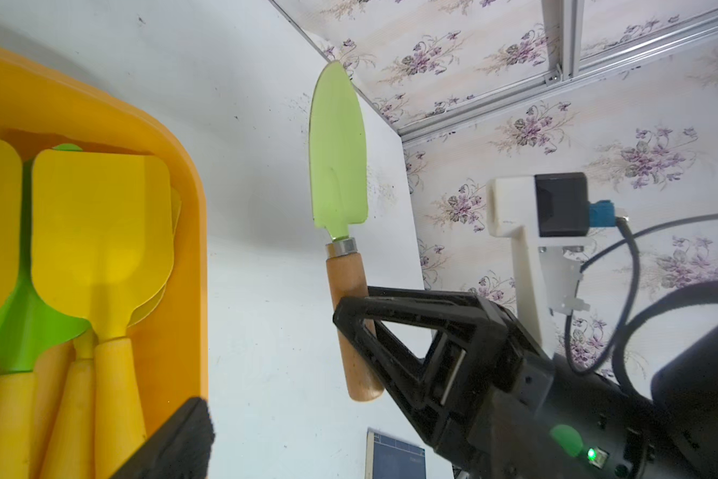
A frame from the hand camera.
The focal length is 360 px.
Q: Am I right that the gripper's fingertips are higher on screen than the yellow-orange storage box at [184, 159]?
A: no
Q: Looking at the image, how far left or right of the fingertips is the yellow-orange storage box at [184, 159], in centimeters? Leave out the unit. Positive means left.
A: 11.2
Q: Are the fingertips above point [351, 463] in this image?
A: yes
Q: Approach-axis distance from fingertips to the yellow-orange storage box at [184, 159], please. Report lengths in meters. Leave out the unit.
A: 0.158
